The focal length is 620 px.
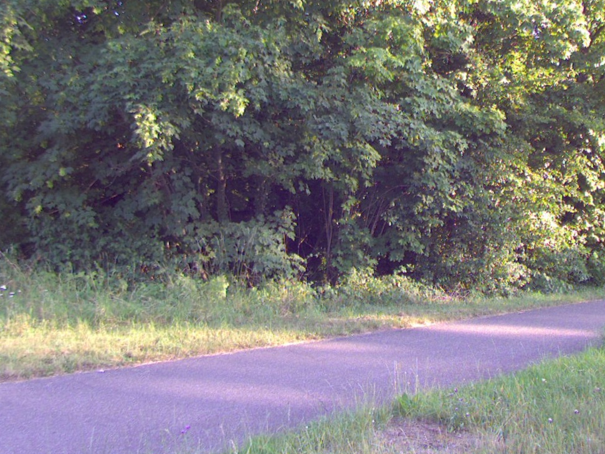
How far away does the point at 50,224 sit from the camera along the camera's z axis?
10.4 meters

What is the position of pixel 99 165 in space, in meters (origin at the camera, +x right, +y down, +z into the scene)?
(-3.17, -0.92, 9.89)

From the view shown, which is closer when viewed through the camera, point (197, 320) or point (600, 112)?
point (197, 320)

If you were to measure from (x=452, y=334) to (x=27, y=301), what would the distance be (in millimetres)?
5752

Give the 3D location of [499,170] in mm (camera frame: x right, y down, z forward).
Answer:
(4040, -1108, 12510)

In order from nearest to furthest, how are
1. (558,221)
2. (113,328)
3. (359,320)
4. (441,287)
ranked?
(113,328)
(359,320)
(441,287)
(558,221)

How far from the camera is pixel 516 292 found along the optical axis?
12.5 meters

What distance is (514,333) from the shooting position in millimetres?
8113

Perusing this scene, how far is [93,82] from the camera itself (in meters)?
8.84

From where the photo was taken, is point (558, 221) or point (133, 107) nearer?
point (133, 107)

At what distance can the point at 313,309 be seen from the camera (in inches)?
350

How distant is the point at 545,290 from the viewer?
39.6ft

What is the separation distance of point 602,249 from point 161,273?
10.7 m

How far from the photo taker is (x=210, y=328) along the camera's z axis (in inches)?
299

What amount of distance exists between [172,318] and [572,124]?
33.4 feet

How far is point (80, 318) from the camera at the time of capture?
24.8ft

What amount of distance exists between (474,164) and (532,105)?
175 cm

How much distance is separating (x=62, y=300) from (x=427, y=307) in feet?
18.3

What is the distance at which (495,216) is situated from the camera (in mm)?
12150

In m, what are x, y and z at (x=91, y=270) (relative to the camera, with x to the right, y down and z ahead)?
(-3.46, 0.69, 10.34)

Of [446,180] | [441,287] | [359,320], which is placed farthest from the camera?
[441,287]

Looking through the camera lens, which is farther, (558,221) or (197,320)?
(558,221)

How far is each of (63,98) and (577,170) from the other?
33.0ft
